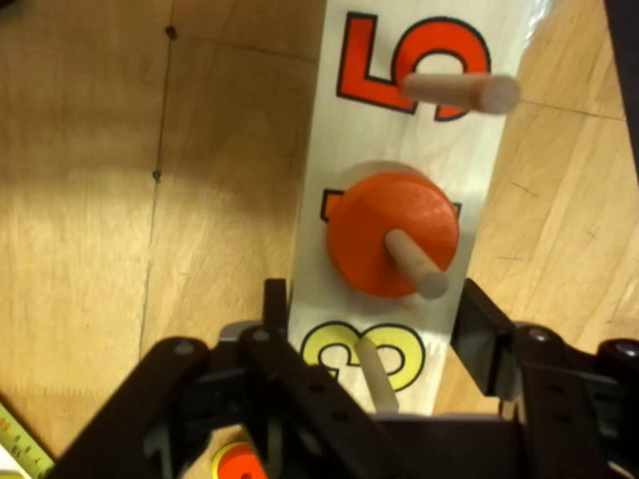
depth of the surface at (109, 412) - 9.0 cm
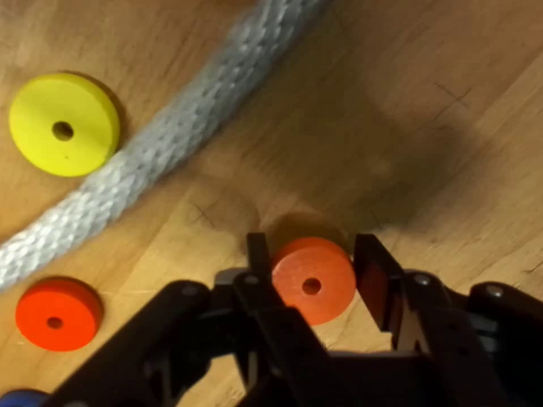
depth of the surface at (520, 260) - 19.6 cm
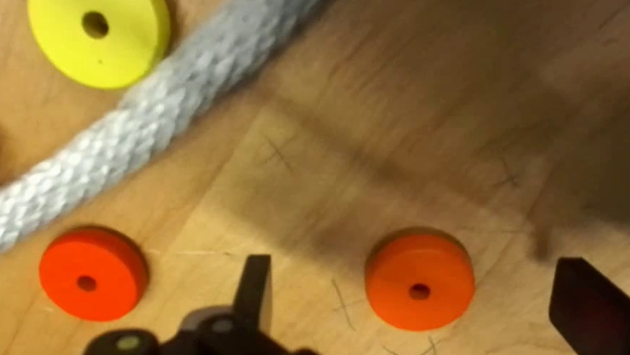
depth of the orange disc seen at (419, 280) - 17.5 cm
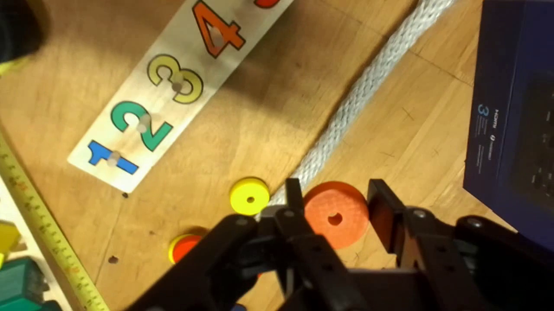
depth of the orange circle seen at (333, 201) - 16.5 cm
